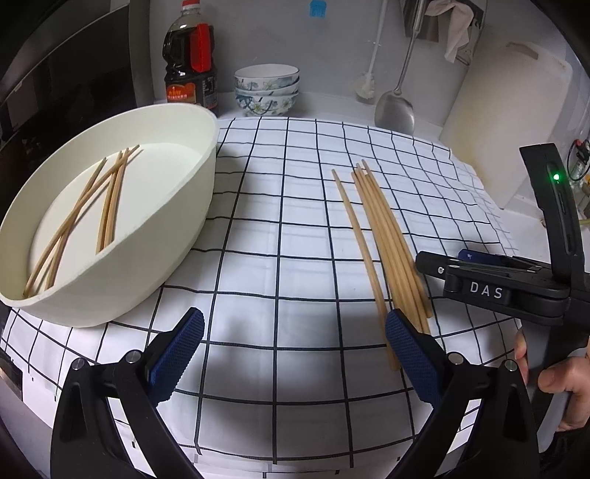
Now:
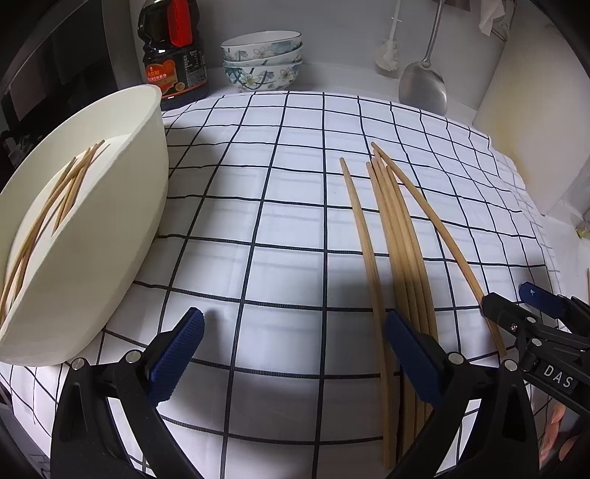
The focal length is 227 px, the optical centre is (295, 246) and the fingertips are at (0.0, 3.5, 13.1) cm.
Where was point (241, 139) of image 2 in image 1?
[257, 154]
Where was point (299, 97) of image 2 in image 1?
[297, 122]
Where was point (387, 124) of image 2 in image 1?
[365, 144]
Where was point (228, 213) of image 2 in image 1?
[259, 204]
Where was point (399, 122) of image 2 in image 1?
[374, 142]
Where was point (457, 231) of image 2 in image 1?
[418, 217]
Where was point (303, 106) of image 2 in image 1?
[301, 130]
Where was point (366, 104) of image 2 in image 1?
[349, 128]
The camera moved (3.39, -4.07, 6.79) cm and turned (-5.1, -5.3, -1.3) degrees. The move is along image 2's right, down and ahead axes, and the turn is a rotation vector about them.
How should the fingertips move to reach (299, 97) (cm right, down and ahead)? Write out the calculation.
Match in image 1: (297, 122)
Lens distortion: large, but it mostly cancels out here
With the camera's turn undone = (297, 122) rotated by (5.1, 5.3, 1.3) degrees = (322, 94)
Disparity in x = 322 - 299 = 23 px
Pixels from centre = 322 - 295 = 27 px
Depth = (focal length * move right - pixels from centre * move ahead) / disparity = (227 * 3.39 - 27 * 6.79) / 23 = (769.53 - 183.33) / 23 = 586.2 / 23 = 25.5 cm
Right of the camera: about 0.6 cm
Down from the camera: about -20.0 cm
From the fingertips = (right, down, depth) - fingertips = (0.6, -20.0, 25.5) - (0.0, 3.5, 13.1) = (0.6, -23.5, 12.4) cm
Between the fingers? no
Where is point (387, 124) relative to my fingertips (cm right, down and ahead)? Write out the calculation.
Match in image 1: (365, 144)
Lens distortion: too large to triangulate
Depth by eye: about 24.1 cm
Right of the camera: about 11.8 cm
Down from the camera: about -15.6 cm
From the fingertips = (right, down, depth) - fingertips = (11.8, -15.6, 24.1) - (0.0, 3.5, 13.1) = (11.8, -19.1, 11.0) cm
Between the fingers? no
